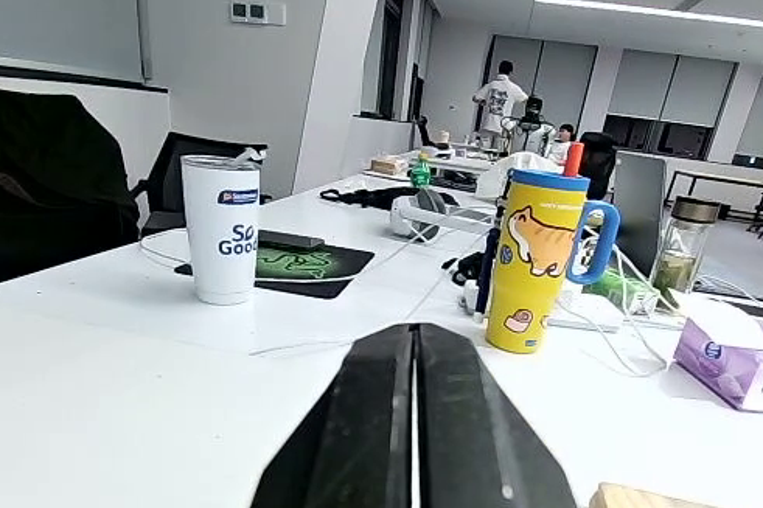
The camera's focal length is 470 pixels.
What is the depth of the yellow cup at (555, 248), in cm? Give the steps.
Real size ≈ 19.9 cm
Edges: (535, 350), (569, 178)
Size in pixels = √((569 - 535)² + (350 - 178)²) = 175 px
Distance = focal length × real size / size in pixels = 470 × 19.9 / 175 = 53.4 cm
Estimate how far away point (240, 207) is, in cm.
53.7
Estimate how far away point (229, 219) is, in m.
0.54
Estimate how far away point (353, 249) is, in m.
0.90
